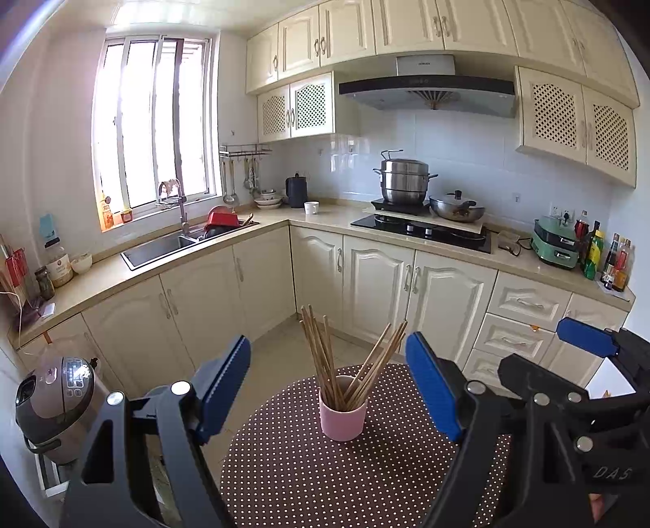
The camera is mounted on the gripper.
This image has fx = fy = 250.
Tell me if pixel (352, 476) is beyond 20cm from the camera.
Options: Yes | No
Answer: Yes
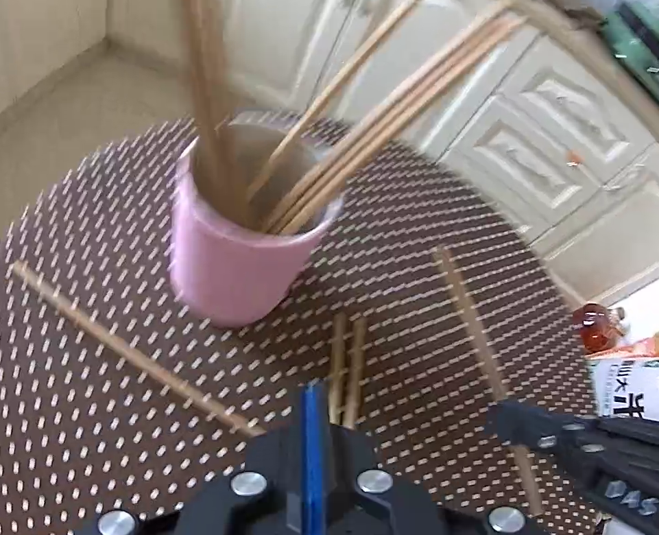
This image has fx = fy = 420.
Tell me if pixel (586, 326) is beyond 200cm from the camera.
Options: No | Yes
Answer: No
